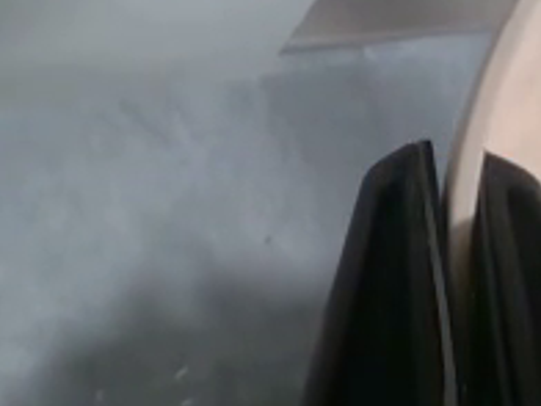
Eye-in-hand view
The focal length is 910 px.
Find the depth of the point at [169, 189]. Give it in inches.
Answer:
30.0 in
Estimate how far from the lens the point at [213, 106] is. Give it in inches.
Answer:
30.8 in
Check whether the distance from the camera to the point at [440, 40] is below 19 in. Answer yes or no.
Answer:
no
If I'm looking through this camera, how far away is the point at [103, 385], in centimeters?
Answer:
73.2 cm
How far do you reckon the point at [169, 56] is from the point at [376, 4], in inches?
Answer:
7.8 in
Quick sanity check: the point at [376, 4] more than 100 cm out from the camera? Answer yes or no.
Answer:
no
